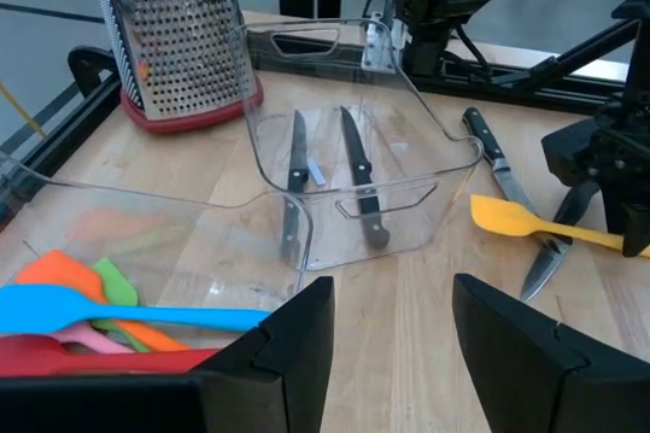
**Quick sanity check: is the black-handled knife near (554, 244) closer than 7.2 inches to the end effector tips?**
no

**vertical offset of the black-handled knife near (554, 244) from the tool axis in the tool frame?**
down: 3.6 inches

